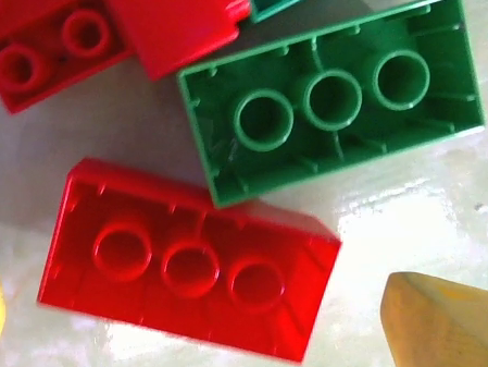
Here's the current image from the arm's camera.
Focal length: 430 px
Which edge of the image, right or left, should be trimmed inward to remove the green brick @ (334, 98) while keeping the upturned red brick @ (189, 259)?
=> Right
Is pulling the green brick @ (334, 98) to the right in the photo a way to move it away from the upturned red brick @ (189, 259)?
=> Yes
